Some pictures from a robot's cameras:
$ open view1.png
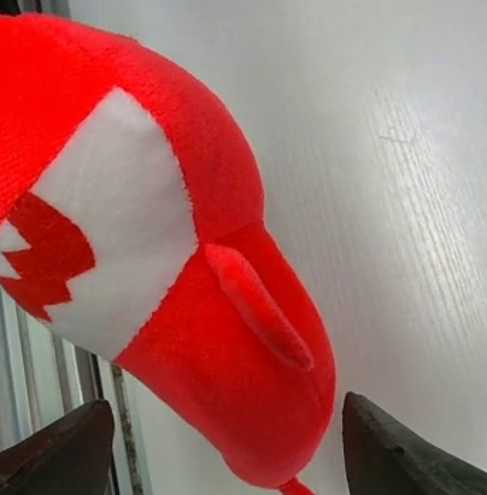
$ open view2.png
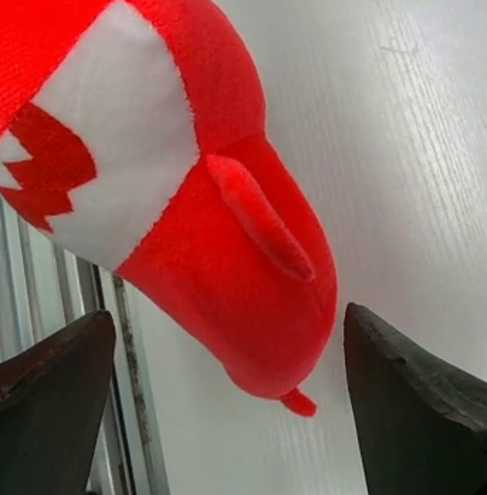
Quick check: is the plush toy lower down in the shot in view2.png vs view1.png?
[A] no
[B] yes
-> A
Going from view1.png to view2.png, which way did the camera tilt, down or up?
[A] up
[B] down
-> B
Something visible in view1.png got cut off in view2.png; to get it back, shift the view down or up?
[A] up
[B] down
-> A
